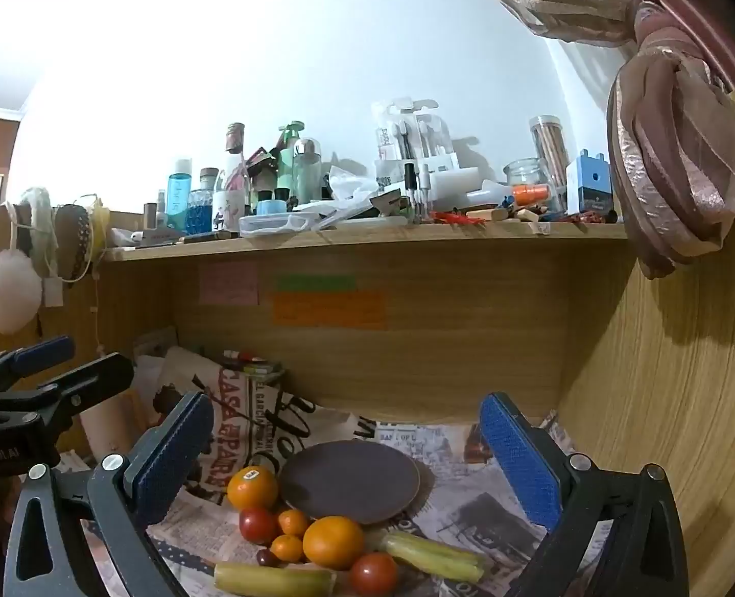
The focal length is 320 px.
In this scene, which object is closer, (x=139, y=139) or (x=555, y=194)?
(x=555, y=194)

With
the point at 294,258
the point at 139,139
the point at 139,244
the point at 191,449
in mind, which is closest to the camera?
the point at 191,449

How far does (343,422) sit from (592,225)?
466 millimetres

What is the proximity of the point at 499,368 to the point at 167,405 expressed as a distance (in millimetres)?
573

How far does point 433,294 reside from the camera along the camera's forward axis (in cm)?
50.2

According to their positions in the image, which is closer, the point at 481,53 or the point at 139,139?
the point at 481,53

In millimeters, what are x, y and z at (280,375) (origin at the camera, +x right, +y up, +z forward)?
(-156, -139, 543)

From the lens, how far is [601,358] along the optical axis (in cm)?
32.7

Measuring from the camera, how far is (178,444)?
0.073m

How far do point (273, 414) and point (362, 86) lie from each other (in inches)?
23.62

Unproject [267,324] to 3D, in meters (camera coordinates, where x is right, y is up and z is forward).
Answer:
(-0.185, -0.047, 0.567)

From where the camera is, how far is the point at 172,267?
59.7 cm

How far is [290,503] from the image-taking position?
1.044 ft

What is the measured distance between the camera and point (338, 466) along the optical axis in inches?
16.84

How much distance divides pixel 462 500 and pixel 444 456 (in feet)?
0.417

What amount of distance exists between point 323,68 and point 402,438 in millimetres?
721

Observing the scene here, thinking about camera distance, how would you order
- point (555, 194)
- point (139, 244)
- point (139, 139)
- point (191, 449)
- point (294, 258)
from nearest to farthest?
point (191, 449) < point (555, 194) < point (139, 244) < point (294, 258) < point (139, 139)

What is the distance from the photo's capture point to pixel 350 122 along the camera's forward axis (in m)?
0.508

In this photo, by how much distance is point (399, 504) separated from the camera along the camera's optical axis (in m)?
0.330

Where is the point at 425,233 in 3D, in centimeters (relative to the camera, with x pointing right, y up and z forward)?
(5.3, 6.0, 28.4)

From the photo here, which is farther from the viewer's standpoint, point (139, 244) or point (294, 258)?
point (294, 258)

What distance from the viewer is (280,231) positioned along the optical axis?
30.7 centimetres

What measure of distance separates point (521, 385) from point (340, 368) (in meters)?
0.322
